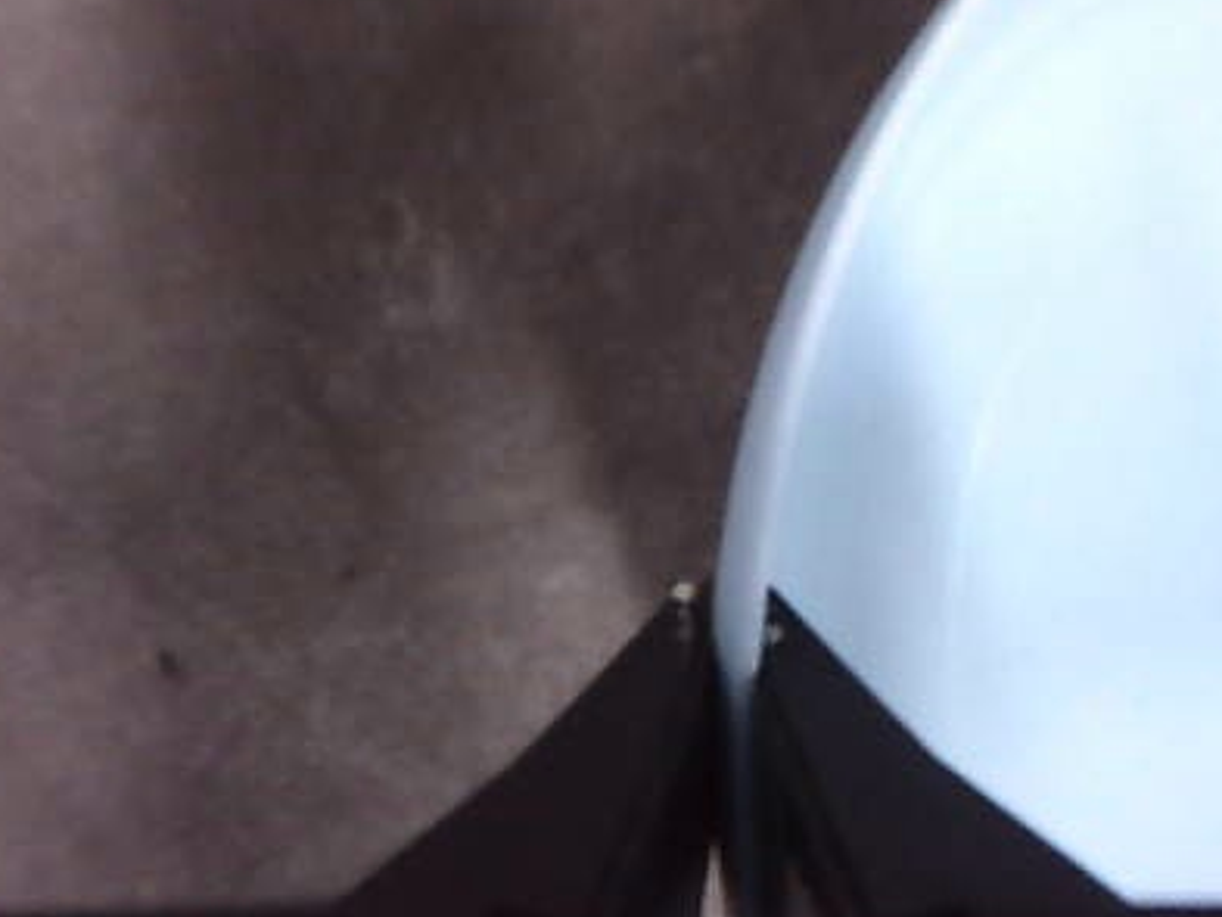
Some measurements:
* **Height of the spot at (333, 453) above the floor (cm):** 0.0
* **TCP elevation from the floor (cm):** 10.3
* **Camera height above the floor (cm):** 22.9
